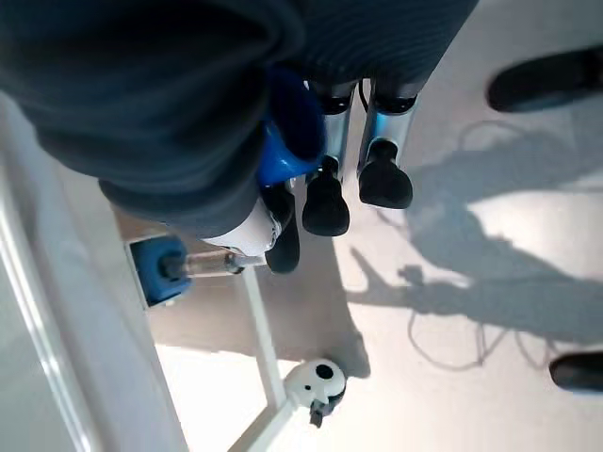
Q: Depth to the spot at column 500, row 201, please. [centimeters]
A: 48.5 centimeters.
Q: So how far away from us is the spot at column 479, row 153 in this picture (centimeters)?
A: Maybe 48.7 centimeters.
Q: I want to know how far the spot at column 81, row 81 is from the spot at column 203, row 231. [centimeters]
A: Estimated: 5.0 centimeters.
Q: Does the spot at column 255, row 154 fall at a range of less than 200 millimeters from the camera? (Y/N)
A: Y.
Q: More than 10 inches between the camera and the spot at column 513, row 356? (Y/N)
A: Y.
